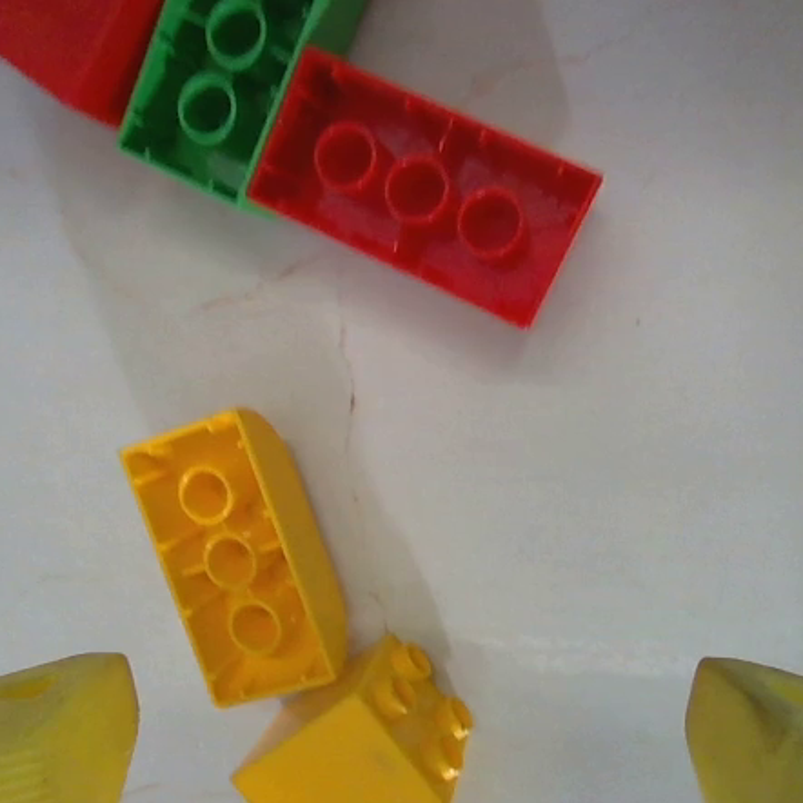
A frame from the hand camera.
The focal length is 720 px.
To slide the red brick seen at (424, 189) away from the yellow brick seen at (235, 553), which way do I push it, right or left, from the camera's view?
right
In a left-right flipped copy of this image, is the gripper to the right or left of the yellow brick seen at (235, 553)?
left
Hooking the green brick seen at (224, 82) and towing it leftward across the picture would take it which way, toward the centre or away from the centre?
away from the centre
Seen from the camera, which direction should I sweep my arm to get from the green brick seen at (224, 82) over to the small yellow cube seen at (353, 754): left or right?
right
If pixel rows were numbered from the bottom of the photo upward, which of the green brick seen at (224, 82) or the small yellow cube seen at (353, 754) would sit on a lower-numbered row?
the small yellow cube
